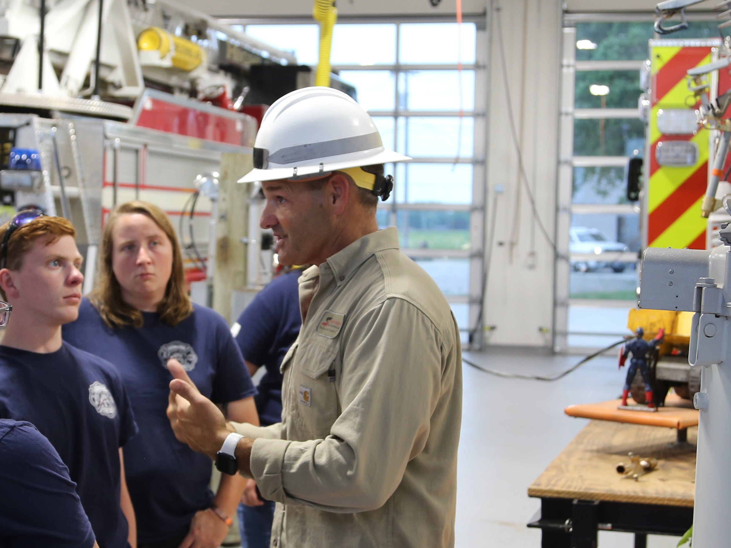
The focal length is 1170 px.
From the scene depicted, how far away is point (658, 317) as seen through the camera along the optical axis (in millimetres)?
4215

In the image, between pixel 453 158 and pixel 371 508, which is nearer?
pixel 371 508

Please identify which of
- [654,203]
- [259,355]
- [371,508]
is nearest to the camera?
[371,508]

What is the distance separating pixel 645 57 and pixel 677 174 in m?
9.97

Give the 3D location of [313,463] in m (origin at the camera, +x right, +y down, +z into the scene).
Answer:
(-0.09, 0.32, 1.98)

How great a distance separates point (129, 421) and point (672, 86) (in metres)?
4.11

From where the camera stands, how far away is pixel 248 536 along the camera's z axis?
151 inches

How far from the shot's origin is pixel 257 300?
4.08 meters

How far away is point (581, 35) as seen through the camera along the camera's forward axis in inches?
612

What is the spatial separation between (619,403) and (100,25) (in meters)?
4.02

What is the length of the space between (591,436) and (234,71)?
23.6ft

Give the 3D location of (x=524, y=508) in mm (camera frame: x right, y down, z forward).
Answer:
(949, 1415, 7142)

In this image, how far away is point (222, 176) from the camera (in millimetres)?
7561

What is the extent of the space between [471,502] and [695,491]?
17.8 feet

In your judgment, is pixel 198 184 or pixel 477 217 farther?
pixel 477 217

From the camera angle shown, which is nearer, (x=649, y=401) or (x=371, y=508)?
(x=371, y=508)

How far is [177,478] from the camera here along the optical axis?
3297 millimetres

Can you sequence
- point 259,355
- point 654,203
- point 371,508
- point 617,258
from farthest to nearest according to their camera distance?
point 617,258, point 654,203, point 259,355, point 371,508

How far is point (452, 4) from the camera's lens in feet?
51.7

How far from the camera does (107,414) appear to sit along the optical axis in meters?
2.81

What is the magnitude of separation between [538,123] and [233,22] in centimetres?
442

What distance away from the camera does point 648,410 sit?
4078 millimetres

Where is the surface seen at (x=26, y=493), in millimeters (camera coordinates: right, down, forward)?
(-522, 338, 1763)
